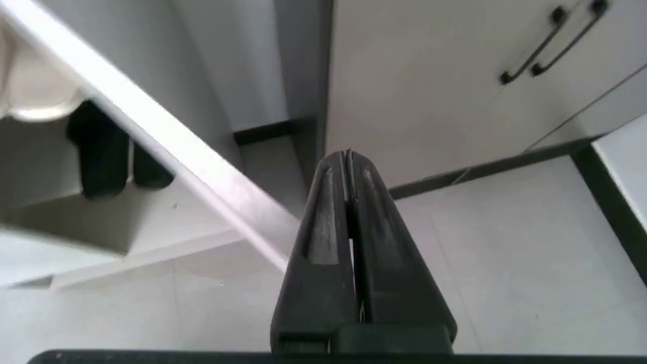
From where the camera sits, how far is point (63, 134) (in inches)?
24.30

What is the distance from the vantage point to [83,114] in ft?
1.950

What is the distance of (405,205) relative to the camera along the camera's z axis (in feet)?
3.222

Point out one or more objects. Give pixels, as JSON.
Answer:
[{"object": "black slippers", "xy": [111, 152]}]
